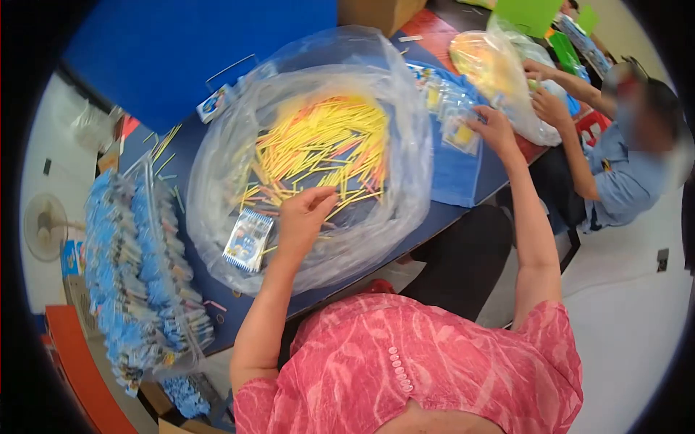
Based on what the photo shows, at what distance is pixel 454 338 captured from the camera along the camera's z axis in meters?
0.238

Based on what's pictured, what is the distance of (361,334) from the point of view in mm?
290

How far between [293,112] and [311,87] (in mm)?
69

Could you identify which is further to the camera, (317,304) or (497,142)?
(317,304)

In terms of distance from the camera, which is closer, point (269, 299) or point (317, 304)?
point (269, 299)

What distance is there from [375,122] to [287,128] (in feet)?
0.615

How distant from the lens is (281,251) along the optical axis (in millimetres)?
301

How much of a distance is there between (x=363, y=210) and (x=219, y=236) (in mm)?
294

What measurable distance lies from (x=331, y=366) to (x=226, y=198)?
37.6cm

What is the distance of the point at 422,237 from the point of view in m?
0.428

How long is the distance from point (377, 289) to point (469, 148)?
659 mm

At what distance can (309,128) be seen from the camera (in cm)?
42.8

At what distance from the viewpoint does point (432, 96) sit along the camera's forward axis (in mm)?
448

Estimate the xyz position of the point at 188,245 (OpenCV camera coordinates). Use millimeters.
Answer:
(-394, 59, 393)

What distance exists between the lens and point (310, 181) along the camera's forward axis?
42.9cm

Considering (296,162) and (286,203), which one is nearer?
(286,203)

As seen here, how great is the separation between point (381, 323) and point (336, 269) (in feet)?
0.384

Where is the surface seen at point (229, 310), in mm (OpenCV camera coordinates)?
(-272, 187, 372)

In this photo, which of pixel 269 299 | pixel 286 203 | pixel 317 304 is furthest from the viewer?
pixel 317 304

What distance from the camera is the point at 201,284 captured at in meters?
0.377

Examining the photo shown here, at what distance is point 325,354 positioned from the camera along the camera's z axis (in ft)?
0.844

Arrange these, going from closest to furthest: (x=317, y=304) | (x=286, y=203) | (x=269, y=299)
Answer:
(x=269, y=299) → (x=286, y=203) → (x=317, y=304)

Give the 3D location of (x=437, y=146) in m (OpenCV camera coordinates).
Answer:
(0.162, -0.156, 0.439)
